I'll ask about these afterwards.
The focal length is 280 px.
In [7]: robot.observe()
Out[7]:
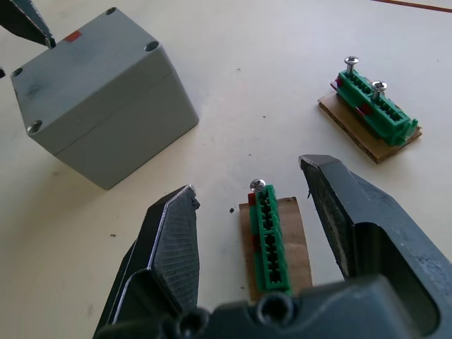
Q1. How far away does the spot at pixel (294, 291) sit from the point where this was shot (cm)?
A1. The spot at pixel (294, 291) sits about 11.0 cm away.

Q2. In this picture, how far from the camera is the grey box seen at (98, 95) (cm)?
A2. It's 13.5 cm away.

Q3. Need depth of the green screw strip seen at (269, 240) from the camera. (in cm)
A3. 11.6 cm, roughly.

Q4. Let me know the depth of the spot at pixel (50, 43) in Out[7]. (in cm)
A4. Roughly 13.9 cm from the viewpoint.

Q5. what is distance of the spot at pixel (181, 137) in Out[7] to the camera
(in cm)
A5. Around 18.1 cm.

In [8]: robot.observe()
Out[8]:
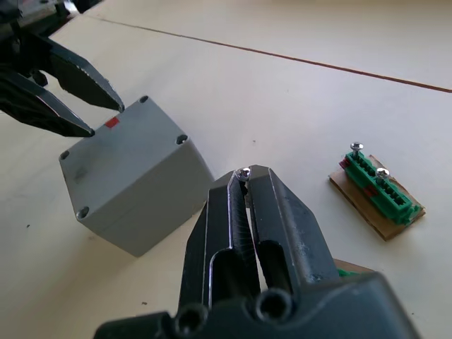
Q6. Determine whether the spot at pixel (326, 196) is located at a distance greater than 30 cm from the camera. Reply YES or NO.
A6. NO

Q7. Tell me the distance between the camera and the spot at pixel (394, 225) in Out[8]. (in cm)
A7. The spot at pixel (394, 225) in Out[8] sits about 14.0 cm away.

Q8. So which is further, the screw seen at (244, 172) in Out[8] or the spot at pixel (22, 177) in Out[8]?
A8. Probably the spot at pixel (22, 177) in Out[8].

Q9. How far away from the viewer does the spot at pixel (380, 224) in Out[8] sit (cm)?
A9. It's roughly 14.4 cm from the lens.

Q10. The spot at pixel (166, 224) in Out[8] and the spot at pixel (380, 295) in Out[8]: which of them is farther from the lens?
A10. The spot at pixel (166, 224) in Out[8].

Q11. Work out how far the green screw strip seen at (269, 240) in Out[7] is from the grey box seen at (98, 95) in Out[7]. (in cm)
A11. 10.6 cm or so.

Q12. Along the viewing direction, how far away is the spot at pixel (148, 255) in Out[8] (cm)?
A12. The spot at pixel (148, 255) in Out[8] sits about 18.6 cm away.

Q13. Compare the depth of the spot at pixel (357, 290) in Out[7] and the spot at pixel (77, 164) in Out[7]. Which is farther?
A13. The spot at pixel (77, 164) in Out[7] is the more distant one.

